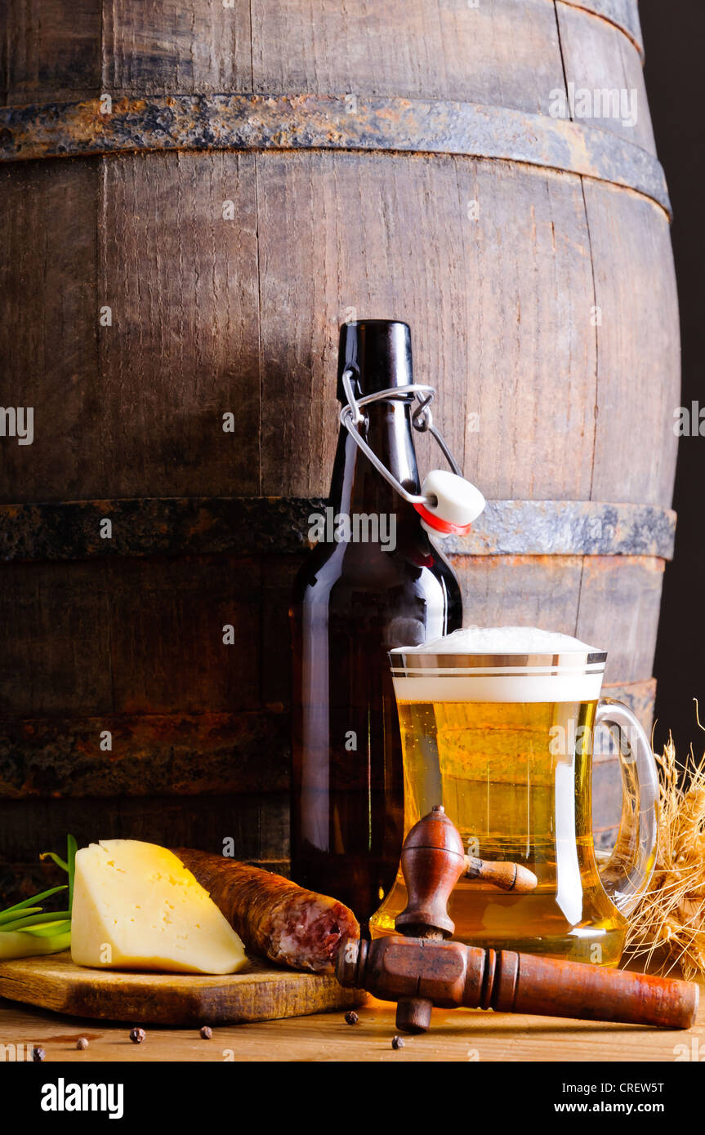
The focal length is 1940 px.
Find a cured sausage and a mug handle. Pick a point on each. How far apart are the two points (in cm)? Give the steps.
Cured sausage: at (275, 911), depth ≈ 78.1 cm
Mug handle: at (634, 807), depth ≈ 83.1 cm
Offset across the image ≈ 15.6 cm
Depth offset = 83.1 − 78.1 = 5.0 cm
Straight-line distance = √(offset across the image² + depth offset²) = √(15.6² + 5.0²) = 16.4 cm
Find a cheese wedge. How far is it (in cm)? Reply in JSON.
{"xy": [146, 913], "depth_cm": 78.1}
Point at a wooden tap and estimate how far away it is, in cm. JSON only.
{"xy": [489, 969], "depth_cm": 71.2}
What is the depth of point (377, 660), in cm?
85.1
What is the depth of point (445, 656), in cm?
76.2
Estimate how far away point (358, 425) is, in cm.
87.1
